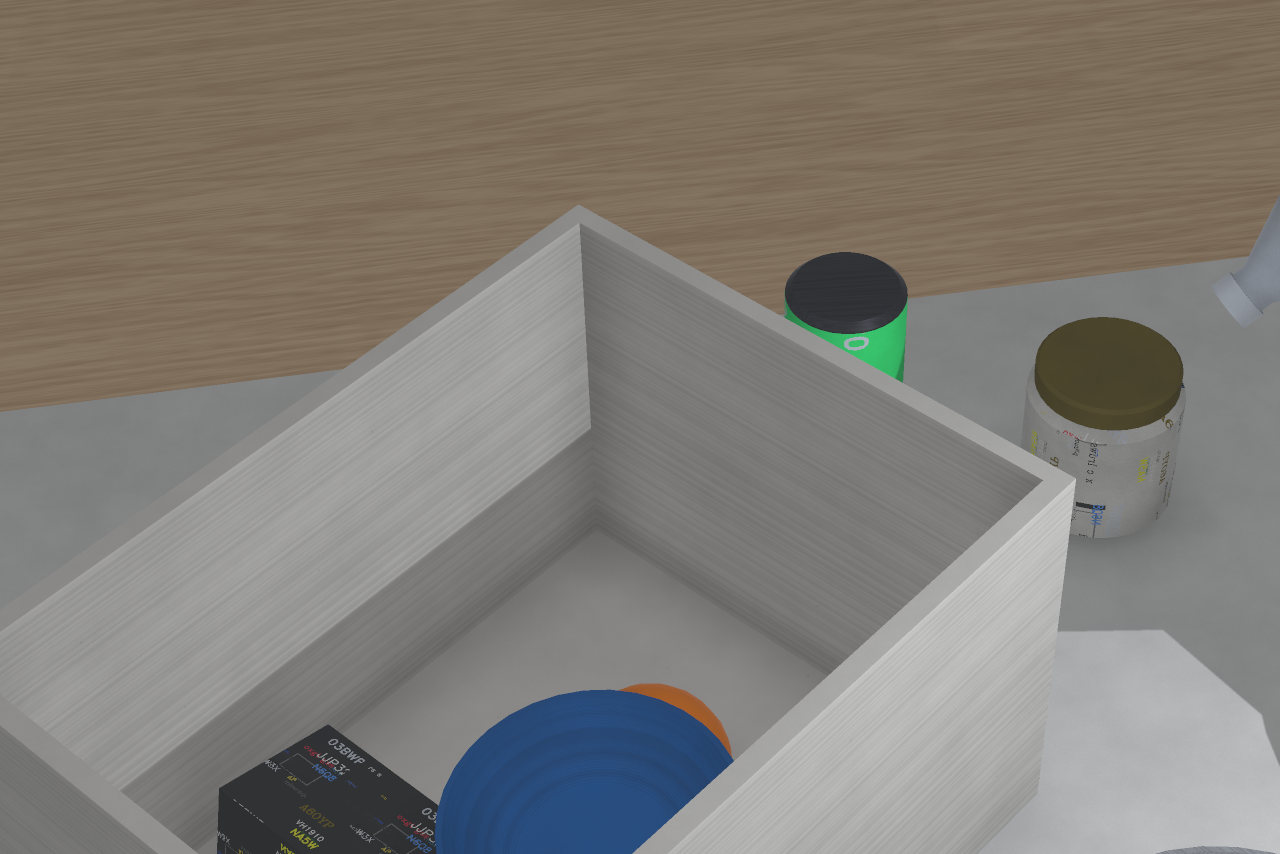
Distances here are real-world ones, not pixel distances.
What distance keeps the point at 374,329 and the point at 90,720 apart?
172.8 centimetres

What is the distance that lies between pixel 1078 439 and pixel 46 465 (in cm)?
58.3

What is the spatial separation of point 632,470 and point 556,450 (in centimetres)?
4.3

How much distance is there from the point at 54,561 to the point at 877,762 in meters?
0.531

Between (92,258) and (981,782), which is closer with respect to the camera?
(981,782)

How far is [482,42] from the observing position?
10.732 feet

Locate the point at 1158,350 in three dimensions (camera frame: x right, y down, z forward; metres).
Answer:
(0.277, -0.041, 1.384)

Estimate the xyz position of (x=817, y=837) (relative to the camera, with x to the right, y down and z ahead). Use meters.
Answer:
(0.076, 0.175, 1.103)

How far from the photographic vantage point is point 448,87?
320.3 cm

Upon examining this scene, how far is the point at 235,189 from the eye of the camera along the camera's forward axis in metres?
3.066

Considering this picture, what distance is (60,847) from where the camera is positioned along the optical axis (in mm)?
1087

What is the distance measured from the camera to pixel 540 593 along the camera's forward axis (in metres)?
1.395

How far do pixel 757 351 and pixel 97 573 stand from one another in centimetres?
32.8

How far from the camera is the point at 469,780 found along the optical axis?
1.182 m

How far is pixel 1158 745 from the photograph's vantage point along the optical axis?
51.62 inches

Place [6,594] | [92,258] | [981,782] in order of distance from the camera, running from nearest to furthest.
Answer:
[981,782], [6,594], [92,258]

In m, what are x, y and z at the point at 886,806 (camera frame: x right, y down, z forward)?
(0.109, 0.168, 1.147)

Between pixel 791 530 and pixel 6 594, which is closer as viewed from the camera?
pixel 791 530

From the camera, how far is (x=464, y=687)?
4.424ft

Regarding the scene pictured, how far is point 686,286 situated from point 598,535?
0.736 feet

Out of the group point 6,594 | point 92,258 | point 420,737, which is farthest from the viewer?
point 92,258

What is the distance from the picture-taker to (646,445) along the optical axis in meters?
1.348

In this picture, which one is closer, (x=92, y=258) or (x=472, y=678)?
(x=472, y=678)
